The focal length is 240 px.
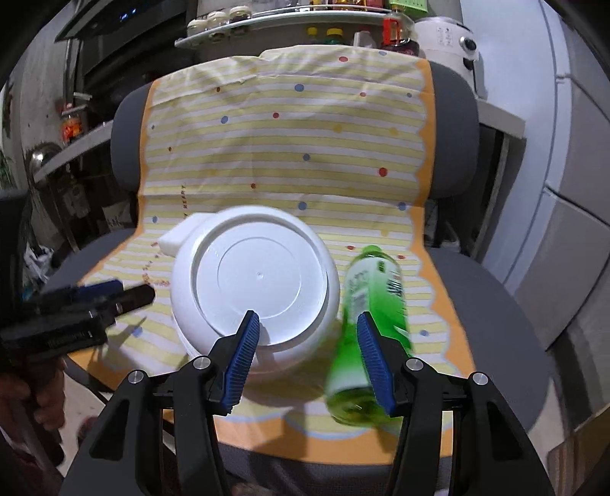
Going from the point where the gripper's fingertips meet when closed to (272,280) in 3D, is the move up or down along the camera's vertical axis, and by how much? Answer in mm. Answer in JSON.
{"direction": "up", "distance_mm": 25}

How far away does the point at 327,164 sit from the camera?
0.35m

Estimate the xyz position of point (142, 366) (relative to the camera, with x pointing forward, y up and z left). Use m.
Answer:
(0.173, -0.106, 0.165)

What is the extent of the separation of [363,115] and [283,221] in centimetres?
27.6

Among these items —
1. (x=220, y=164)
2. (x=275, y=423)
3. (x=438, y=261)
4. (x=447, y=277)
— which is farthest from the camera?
(x=220, y=164)

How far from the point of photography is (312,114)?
0.32 metres

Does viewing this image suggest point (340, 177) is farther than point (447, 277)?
Yes

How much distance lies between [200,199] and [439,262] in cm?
43.6

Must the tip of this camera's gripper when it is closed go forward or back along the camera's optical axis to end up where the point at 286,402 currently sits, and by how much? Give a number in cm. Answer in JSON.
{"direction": "forward", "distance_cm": 3.6}

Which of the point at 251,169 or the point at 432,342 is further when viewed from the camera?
the point at 251,169

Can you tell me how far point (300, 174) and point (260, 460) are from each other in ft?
1.22

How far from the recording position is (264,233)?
0.15 m

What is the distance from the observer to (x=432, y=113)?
0.972 ft

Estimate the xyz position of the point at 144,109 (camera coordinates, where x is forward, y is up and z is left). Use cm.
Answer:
(35.4, 34.3, 37.3)

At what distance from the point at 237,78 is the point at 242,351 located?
43.1cm

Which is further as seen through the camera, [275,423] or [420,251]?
[420,251]

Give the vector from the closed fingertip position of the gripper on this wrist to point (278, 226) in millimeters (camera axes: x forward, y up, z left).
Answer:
(25, 59, 21)

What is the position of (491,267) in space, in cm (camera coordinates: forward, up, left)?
(51.8, -2.1, -52.1)

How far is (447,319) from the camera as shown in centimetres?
23.5

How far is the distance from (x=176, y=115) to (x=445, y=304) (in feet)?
1.85

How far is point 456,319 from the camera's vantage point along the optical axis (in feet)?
0.77

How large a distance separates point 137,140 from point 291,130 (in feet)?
1.23

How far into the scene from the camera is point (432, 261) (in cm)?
33.6

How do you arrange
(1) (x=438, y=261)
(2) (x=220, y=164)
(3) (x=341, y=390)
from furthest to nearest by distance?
(2) (x=220, y=164) > (1) (x=438, y=261) > (3) (x=341, y=390)

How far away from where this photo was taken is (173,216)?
42.9 centimetres

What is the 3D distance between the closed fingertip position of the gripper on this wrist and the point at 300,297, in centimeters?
1.8

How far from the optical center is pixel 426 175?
34.0 cm
